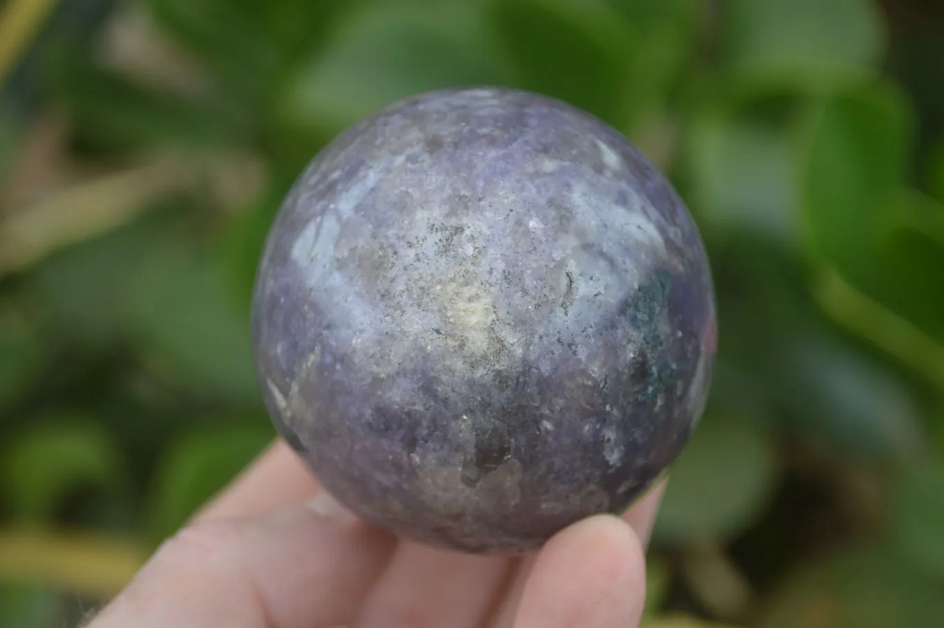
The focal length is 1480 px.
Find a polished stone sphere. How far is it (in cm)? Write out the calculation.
Position in the image: (483, 318)
Edges: (297, 182), (671, 462)
Size in pixels = √((671 - 297)² + (462 - 182)²) = 467 px
True size ≈ 6.0 cm
Distance from the camera = focal length · true size / size in pixels = 1480 · 6.0 / 467 = 19.0 cm
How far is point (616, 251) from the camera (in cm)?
19.0
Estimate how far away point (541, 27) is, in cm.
27.2
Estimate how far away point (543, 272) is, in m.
0.186
